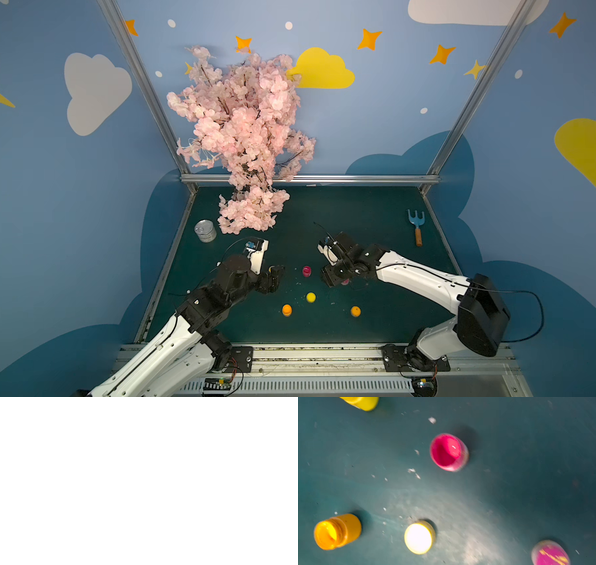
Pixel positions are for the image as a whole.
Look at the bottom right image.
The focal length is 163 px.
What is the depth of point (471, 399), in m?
0.18
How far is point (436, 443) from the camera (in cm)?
16.2
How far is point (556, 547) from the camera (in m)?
0.17
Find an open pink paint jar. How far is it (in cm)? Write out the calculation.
Position in the image: (448, 451)
Endpoints: (438, 466), (459, 439)
Size in pixels = sqrt((459 - 438)^2 + (466 - 439)^2) = 34 px
Real size ≈ 3.2 cm
Depth = focal length * real size / size in pixels = 163 * 3.2 / 34 = 15.3 cm
